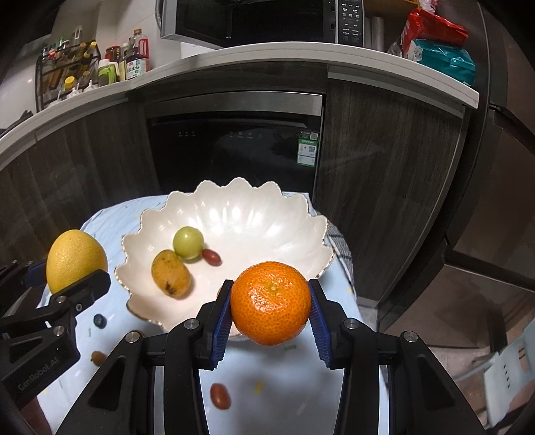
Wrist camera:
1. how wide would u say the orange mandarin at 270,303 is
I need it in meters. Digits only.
0.040
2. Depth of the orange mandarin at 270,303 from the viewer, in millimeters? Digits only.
90
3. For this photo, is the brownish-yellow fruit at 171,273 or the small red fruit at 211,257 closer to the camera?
brownish-yellow fruit
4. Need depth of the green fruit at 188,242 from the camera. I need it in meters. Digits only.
0.270
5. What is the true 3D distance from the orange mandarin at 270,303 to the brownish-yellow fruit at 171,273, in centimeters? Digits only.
18.7
